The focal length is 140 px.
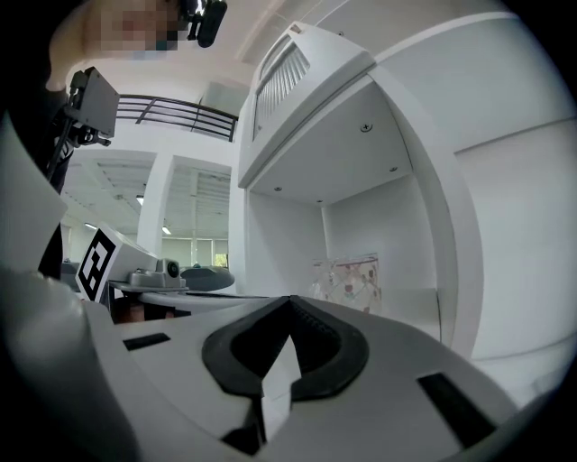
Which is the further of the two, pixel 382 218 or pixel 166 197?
pixel 166 197

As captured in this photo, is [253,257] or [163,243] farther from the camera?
[163,243]

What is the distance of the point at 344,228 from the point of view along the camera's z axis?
353 millimetres

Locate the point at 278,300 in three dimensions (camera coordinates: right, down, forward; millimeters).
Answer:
(-10, 55, 101)

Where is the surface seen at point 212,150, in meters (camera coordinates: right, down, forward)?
(-1.065, -1.109, 1.551)

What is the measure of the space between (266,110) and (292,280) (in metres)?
0.36

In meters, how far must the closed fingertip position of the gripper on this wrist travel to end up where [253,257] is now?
0.15

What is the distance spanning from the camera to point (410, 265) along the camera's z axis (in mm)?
223

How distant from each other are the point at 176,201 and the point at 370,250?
137.67 inches

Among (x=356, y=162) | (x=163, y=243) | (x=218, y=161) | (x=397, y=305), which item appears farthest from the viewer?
(x=163, y=243)

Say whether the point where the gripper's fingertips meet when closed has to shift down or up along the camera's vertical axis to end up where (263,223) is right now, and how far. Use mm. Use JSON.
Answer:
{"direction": "up", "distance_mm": 69}

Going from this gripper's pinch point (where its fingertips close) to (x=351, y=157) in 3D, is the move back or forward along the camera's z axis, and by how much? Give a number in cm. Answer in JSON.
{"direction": "forward", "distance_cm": 7.5}

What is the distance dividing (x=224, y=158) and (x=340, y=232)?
76.74 inches

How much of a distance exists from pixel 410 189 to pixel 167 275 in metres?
0.42

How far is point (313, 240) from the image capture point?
1.160 ft

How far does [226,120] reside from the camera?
1.94 m

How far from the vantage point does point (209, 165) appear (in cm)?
159.0

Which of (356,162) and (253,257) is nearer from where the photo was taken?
(356,162)

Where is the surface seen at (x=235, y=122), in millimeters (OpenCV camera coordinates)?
(-1010, -2022, 2026)

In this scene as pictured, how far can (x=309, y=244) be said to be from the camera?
0.34 meters

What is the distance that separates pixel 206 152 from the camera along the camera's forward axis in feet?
4.90

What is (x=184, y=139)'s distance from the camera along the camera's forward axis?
1315 millimetres

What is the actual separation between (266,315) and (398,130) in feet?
0.77

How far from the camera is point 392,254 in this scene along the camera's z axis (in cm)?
25.5

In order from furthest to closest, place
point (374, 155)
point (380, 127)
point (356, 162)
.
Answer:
1. point (356, 162)
2. point (374, 155)
3. point (380, 127)

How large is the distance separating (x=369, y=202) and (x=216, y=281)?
827mm

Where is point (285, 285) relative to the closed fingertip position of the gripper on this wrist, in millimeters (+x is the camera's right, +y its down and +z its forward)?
(-3, 61, 169)
